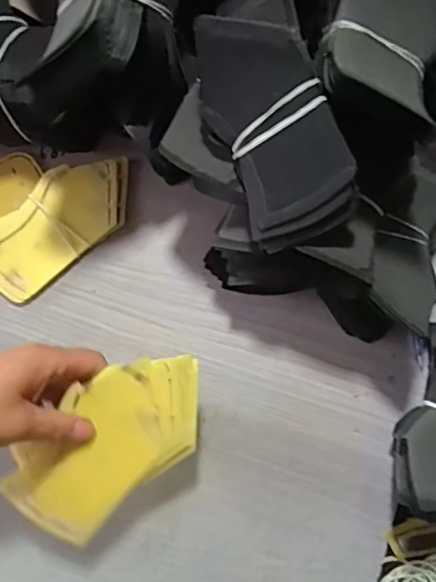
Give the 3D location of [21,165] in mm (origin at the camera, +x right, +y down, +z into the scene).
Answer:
(-184, -117, 487)

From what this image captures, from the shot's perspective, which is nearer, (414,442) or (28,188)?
(414,442)

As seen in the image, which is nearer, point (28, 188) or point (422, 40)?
point (422, 40)

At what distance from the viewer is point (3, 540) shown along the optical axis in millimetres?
427

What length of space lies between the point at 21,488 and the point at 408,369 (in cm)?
31.9

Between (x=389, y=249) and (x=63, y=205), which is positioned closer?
(x=389, y=249)

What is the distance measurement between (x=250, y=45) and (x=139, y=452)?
0.946 ft

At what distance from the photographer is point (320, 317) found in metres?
0.460

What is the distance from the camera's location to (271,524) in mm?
424

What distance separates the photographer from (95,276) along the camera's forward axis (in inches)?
18.48

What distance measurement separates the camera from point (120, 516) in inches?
16.87

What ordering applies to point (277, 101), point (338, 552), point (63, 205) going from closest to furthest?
point (277, 101)
point (338, 552)
point (63, 205)

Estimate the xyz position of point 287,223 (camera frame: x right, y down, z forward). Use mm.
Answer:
(45, -44, 344)

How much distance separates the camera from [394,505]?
16.58 inches

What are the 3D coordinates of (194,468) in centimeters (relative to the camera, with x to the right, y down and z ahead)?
(-1.9, 14.7, 43.5)

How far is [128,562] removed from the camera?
424mm

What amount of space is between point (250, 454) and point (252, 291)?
13.8 centimetres

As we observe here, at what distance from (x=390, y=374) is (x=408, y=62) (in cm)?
24.2

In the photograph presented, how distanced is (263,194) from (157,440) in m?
0.192

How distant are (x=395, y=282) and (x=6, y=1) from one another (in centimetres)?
37.1

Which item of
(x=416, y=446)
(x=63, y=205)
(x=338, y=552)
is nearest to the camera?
(x=416, y=446)

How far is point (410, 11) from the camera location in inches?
13.94

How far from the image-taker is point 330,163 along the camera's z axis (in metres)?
0.324
